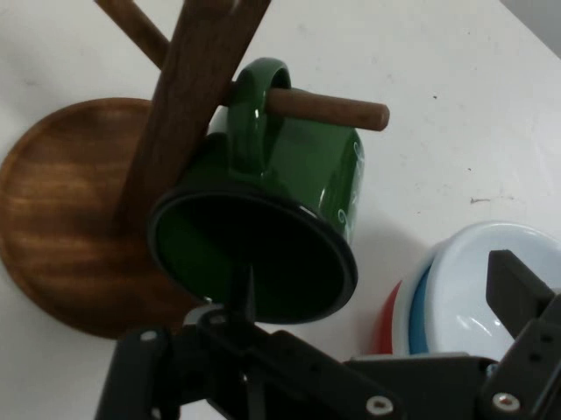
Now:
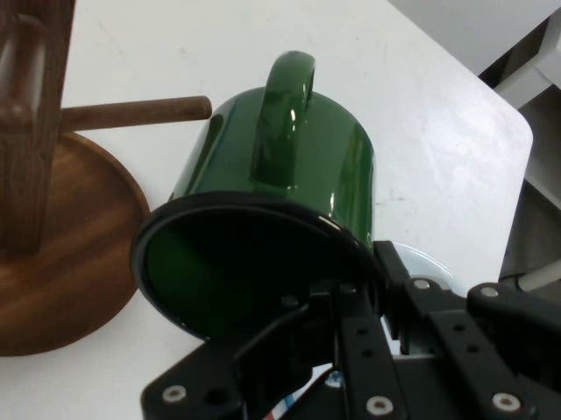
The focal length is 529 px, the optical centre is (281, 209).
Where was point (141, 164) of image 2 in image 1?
hidden
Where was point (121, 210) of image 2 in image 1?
hidden
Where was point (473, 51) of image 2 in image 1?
out of view
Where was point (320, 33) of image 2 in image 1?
[432, 24]
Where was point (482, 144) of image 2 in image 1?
out of view
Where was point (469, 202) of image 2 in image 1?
out of view
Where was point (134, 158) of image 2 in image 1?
hidden
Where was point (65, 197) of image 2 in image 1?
hidden
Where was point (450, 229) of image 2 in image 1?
out of view
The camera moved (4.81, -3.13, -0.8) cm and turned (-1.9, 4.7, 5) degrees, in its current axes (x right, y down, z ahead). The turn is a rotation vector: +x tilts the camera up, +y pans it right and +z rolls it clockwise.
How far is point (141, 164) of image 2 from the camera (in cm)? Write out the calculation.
Same point in image 1: hidden, so can't triangulate
Depth by eye ≈ 37.6 cm
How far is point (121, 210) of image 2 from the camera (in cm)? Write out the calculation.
Same point in image 1: hidden, so can't triangulate
Depth by eye ≈ 34.4 cm
